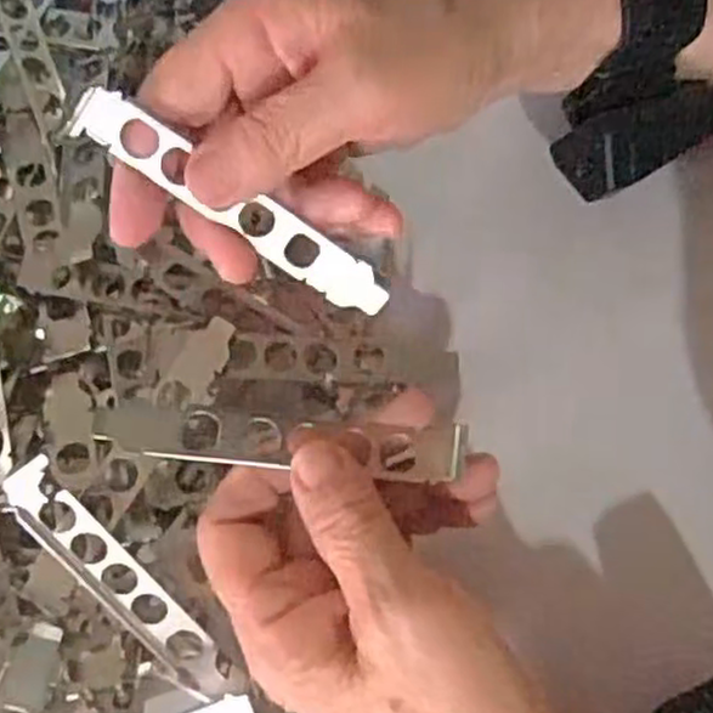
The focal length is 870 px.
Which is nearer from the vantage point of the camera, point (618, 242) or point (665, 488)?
point (665, 488)

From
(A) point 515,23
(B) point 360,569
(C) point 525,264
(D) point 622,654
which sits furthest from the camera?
(C) point 525,264

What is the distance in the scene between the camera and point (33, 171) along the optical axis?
1.234 feet

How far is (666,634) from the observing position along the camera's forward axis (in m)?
0.325

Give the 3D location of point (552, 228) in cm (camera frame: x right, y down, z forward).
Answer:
(8.5, -5.5, 38.3)

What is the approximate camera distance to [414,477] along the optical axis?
29.3 centimetres

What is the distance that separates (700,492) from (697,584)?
0.118 ft

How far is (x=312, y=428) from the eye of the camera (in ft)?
0.950

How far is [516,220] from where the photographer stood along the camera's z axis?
383 millimetres

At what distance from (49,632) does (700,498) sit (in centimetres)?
24.8

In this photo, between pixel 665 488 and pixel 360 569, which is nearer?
pixel 360 569

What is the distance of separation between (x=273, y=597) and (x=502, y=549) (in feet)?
0.364

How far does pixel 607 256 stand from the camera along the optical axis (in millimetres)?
379

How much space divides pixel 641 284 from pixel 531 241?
50 mm

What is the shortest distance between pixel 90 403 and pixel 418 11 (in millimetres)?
188

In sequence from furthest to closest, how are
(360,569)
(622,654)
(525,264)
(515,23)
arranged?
(525,264)
(622,654)
(515,23)
(360,569)

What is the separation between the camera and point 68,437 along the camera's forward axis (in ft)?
1.103

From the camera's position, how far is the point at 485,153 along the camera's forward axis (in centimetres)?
38.7

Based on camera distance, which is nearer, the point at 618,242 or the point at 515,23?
the point at 515,23

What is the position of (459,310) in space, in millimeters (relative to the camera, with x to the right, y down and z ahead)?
(43, -19, 369)

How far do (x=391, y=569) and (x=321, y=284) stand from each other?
0.108m

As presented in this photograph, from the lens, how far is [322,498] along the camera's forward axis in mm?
271

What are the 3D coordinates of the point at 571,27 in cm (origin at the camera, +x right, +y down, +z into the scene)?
(7.7, -11.7, 31.4)
